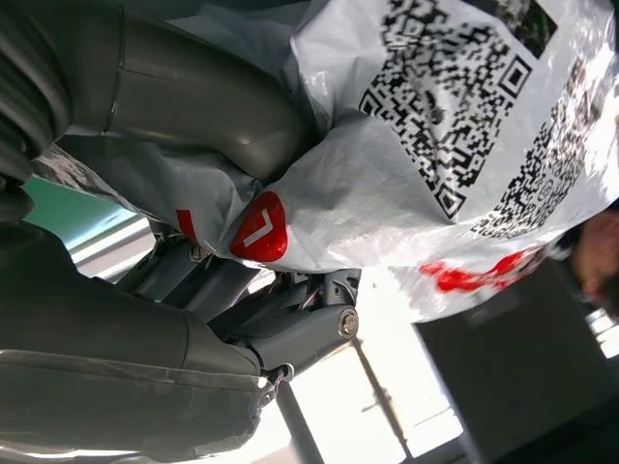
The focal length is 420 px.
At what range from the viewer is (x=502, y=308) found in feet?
1.05

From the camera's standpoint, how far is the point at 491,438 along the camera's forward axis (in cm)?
30.4

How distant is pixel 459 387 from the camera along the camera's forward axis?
0.32 metres

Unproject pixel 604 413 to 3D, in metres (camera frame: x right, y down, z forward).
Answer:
(0.219, 0.134, 0.299)

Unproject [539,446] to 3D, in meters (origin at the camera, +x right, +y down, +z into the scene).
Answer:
(0.170, 0.158, 0.299)

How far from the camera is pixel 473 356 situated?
1.043 feet

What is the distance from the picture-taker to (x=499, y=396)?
310 mm

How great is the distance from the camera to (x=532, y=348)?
0.31 meters

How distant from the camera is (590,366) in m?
0.31

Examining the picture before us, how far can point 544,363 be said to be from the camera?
310mm

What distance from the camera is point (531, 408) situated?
0.30 meters

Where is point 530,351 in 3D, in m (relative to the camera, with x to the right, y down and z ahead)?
(0.170, 0.092, 0.313)
